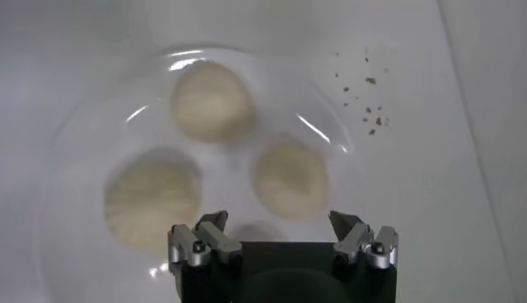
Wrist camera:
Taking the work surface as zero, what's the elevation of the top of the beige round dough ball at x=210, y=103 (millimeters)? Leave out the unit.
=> 22
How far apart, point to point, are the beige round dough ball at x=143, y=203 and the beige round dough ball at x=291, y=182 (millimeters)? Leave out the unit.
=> 157
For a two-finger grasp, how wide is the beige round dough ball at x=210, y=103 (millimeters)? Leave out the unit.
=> 83
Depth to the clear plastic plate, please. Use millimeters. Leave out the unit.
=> 245
